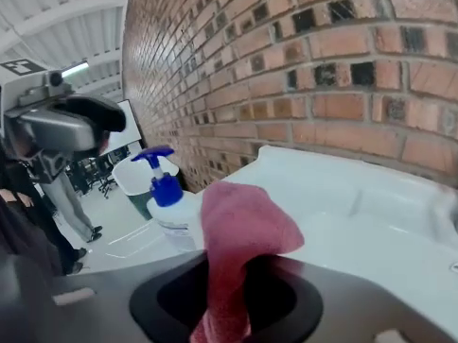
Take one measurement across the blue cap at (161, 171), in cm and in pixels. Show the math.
Physical size ≈ 5.5 cm
Edge pixels: (148, 148), (178, 200)
Size in the image = √((178 − 148)² + (200 − 148)²) = 60 px
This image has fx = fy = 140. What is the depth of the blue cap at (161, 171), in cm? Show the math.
Distance from the camera = focal length × physical size ÷ size in the image = 140 × 5.5 ÷ 60 = 12.8 cm
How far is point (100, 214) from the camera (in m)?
2.114
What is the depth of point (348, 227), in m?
0.181
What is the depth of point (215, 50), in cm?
37.7
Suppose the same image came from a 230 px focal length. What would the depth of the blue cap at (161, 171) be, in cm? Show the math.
Distance from the camera = focal length × physical size ÷ size in the image = 230 × 5.5 ÷ 60 = 21.1 cm
